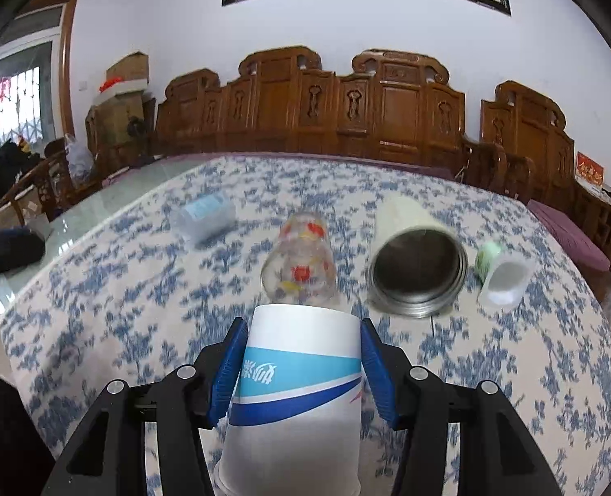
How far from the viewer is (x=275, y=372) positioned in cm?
8.1

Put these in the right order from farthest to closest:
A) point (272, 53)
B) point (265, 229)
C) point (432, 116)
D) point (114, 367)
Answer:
point (272, 53) > point (432, 116) > point (265, 229) > point (114, 367)

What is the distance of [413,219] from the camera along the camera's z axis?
0.20 m

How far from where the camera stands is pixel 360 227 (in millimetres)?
361

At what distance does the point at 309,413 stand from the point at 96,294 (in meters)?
0.31

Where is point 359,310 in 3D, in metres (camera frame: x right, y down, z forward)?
(0.050, 0.058, 0.226)

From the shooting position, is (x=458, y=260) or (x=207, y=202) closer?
(x=458, y=260)

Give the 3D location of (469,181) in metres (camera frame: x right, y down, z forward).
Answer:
(0.669, -0.283, 0.841)

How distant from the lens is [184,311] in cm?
22.2

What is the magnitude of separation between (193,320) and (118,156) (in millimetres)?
1837

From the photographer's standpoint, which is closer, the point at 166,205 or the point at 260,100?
the point at 166,205

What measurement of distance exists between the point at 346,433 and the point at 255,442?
0.03 m

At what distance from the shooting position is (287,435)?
68 millimetres

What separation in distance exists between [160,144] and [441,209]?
2006 millimetres

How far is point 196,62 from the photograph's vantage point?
1.32m

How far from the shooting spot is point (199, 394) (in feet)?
0.21

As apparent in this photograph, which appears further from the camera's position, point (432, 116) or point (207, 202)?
point (432, 116)

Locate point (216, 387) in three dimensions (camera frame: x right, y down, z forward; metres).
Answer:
(-0.029, 0.045, 0.069)

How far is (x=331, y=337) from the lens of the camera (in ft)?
0.30

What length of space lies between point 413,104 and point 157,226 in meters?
1.27

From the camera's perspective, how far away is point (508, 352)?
165mm

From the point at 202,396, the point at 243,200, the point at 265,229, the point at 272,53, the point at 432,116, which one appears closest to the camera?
the point at 202,396

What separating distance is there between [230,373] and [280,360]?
0.02 m
